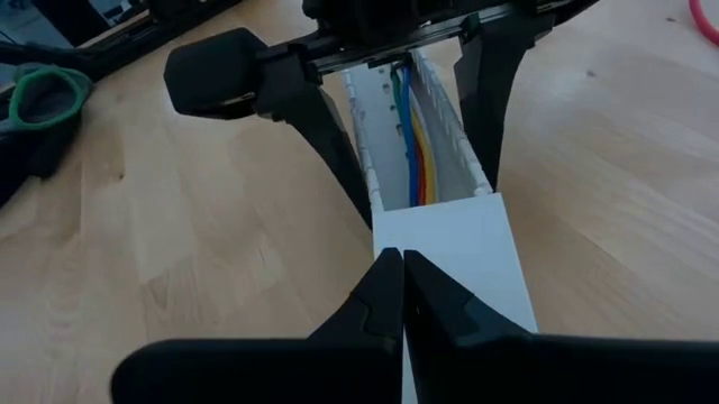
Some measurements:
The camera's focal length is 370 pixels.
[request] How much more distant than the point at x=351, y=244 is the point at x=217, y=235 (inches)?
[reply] 1.4 inches
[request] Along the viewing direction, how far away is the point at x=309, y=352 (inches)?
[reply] 1.4 inches
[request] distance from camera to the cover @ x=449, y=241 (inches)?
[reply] 5.6 inches
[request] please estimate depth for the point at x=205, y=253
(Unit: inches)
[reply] 9.9 inches
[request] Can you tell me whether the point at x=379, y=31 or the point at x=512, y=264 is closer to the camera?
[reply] The point at x=512, y=264
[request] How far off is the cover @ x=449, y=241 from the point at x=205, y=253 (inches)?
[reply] 7.1 inches
